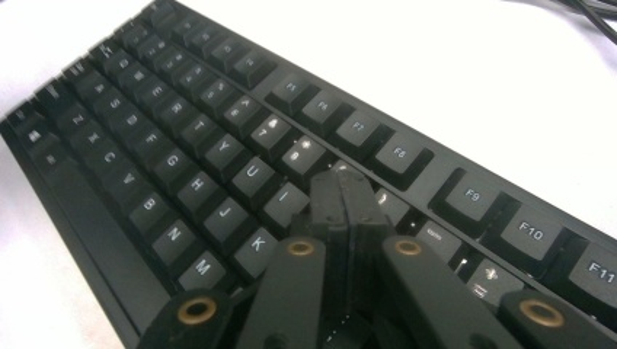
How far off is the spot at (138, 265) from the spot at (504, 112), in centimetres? approx. 16.6 cm
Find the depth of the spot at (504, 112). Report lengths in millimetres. approx. 142 mm
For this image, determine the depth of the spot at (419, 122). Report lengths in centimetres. approx. 14.7 cm
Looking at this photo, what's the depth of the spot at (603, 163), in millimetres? approx. 123 mm
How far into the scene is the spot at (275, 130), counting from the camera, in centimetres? approx. 13.1 cm
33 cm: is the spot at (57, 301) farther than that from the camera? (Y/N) N
